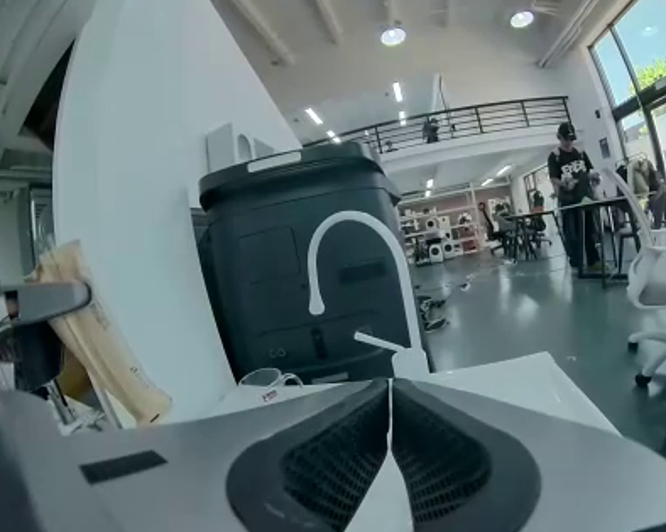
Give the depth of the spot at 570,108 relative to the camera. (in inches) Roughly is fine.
140 inches
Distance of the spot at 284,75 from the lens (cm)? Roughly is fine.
514 centimetres
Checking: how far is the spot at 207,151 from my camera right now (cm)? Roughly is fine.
191 centimetres
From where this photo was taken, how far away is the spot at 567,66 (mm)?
3152 millimetres
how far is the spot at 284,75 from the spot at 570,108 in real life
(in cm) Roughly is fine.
666 centimetres
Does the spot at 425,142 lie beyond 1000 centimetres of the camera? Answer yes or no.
No
